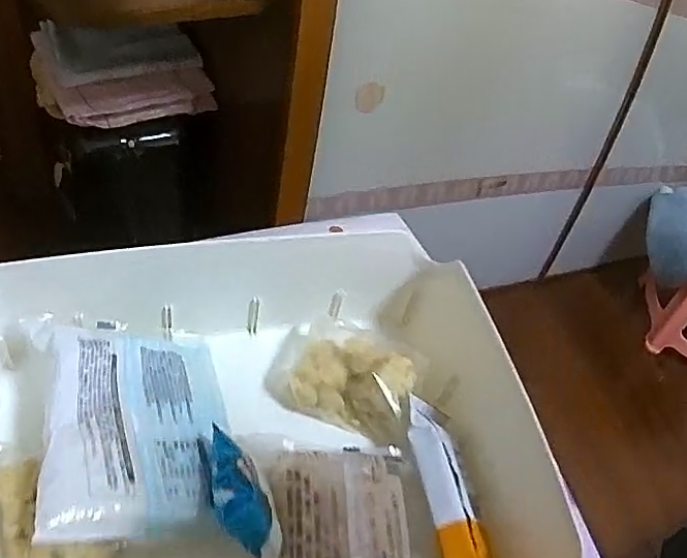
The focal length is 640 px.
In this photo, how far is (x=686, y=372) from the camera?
5.175ft

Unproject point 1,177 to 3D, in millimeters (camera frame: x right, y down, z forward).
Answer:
(-802, -279, 1378)

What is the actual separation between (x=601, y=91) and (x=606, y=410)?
70.8cm

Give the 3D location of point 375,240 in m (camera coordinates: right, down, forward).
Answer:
(0.022, -0.026, 0.421)

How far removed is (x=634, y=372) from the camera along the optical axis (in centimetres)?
152.5

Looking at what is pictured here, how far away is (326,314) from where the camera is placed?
0.458m

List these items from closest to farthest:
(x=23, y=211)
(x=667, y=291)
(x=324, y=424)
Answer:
(x=324, y=424), (x=23, y=211), (x=667, y=291)

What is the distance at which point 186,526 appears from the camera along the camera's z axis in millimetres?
306

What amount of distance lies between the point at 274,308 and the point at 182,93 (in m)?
0.743

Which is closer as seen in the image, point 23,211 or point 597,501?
point 597,501

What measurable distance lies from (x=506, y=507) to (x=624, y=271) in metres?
1.624

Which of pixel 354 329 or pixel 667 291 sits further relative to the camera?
pixel 667 291

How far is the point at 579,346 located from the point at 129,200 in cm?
110.1

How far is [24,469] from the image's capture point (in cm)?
31.2

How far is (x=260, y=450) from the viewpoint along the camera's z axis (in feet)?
1.219

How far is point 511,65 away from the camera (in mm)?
1032

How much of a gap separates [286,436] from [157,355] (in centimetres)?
9.8

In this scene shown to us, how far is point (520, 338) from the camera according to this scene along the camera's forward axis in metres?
1.484

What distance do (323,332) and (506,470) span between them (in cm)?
16.7

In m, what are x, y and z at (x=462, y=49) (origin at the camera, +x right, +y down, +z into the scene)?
(0.205, -0.365, 0.960)

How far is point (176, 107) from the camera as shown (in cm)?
105.8

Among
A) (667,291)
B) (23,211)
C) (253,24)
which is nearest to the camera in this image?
(253,24)

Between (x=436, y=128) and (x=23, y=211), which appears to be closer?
(x=436, y=128)
